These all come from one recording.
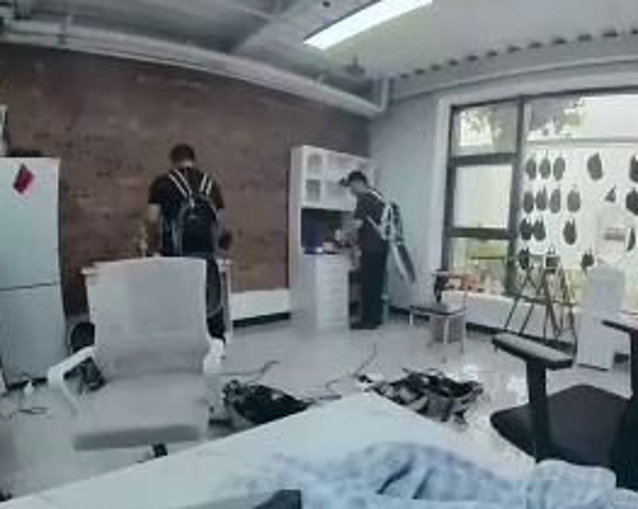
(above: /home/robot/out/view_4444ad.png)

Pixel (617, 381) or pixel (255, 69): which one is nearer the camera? pixel (617, 381)
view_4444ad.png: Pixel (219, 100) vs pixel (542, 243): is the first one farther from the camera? Yes.
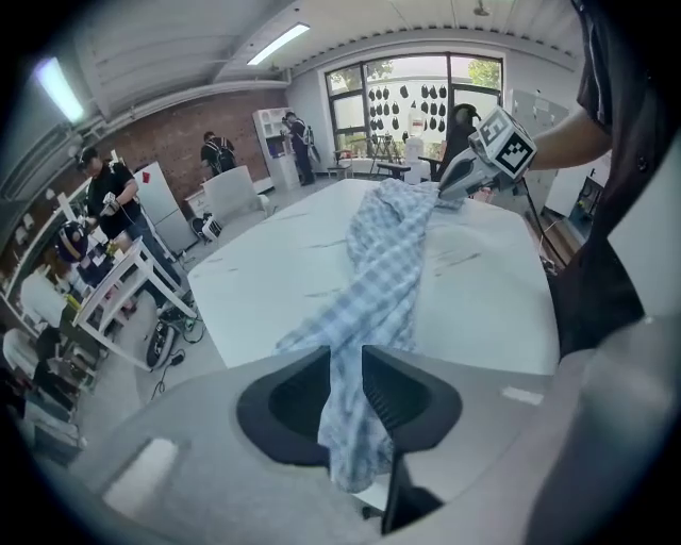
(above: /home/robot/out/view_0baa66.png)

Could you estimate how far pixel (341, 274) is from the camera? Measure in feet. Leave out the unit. 0.8
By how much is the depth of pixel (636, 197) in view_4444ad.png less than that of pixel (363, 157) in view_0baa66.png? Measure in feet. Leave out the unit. 3.3
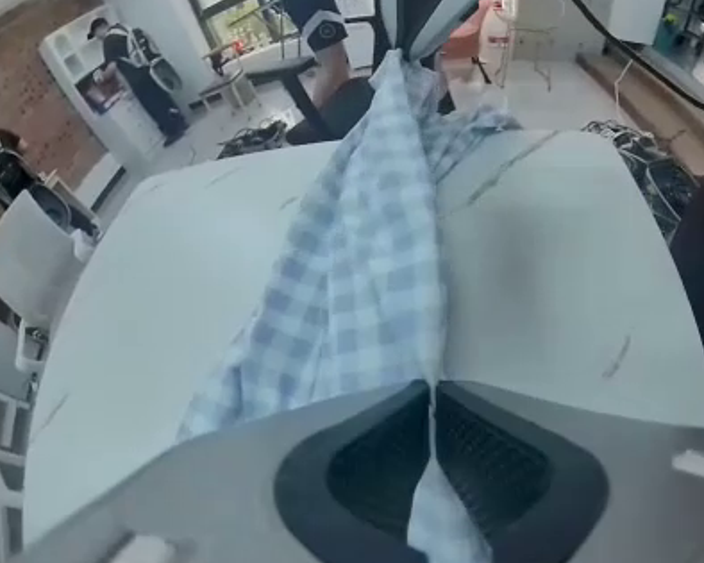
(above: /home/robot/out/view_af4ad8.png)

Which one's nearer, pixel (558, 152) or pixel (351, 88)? pixel (558, 152)
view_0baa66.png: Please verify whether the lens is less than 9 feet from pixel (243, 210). Yes.
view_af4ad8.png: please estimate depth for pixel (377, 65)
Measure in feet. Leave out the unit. 1.9
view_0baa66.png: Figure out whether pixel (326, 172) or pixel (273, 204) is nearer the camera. pixel (273, 204)
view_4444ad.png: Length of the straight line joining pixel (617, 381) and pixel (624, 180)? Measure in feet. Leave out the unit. 6.2
